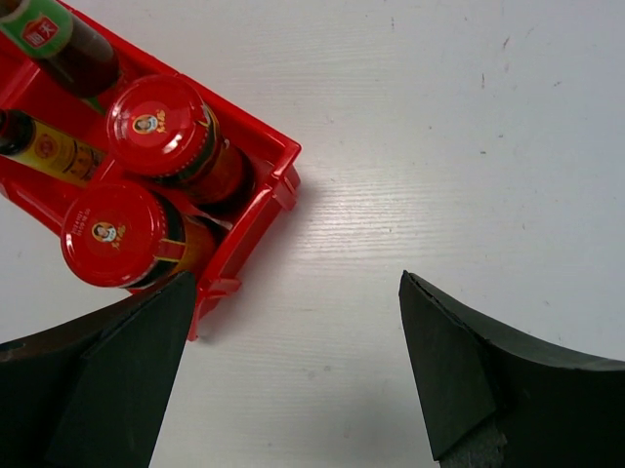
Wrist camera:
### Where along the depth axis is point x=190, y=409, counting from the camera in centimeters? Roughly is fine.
Depth: 34 cm.

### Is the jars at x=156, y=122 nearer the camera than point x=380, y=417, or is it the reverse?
The closer one is the jars at x=156, y=122.

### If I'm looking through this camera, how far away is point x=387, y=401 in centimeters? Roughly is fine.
About 32 cm.

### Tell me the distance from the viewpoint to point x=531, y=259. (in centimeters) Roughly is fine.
32 cm.

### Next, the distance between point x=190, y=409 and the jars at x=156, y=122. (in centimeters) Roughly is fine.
Estimated: 25 cm.

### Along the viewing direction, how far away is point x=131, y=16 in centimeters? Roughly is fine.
41 cm, roughly.

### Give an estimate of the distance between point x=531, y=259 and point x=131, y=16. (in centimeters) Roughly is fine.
Roughly 47 cm.

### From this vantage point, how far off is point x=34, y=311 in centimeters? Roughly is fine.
37 cm, roughly.

